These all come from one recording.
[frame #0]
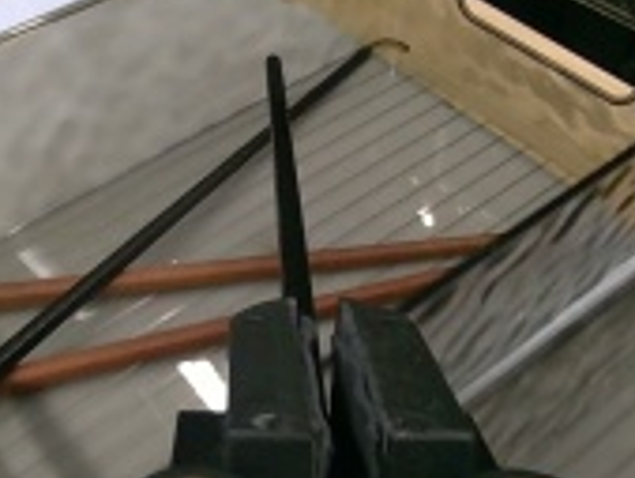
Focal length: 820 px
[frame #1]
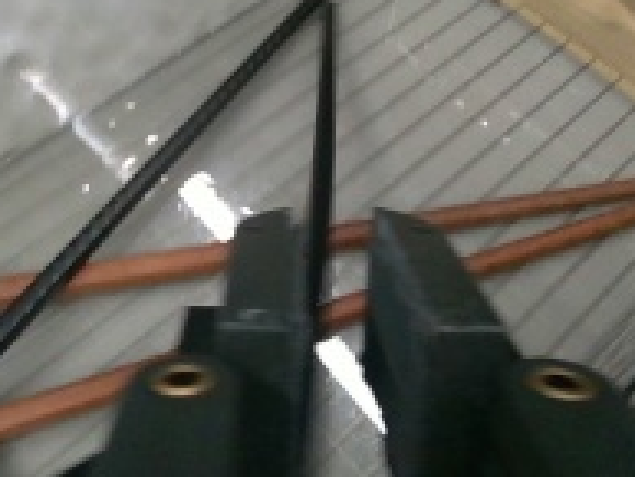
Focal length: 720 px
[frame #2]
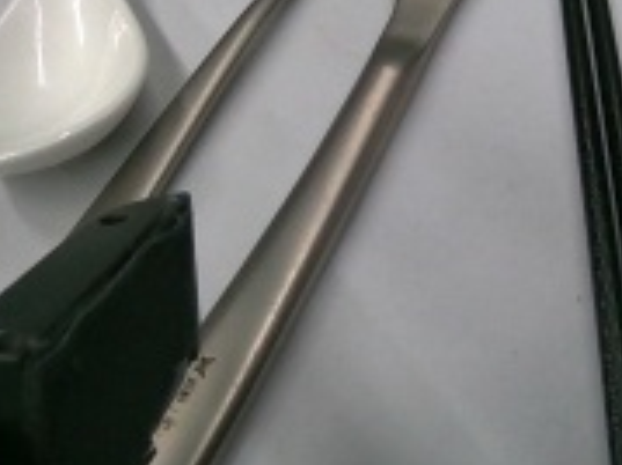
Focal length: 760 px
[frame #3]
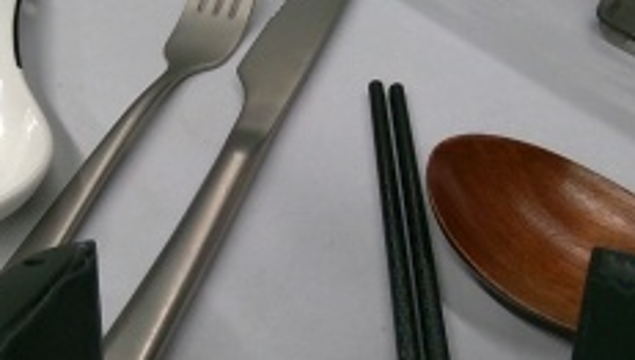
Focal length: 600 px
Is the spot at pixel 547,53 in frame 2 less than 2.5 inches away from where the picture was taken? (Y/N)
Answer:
N
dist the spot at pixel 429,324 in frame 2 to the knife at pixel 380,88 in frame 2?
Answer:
around 1.9 inches
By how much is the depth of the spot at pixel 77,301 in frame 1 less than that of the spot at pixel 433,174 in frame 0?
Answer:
5.5 inches
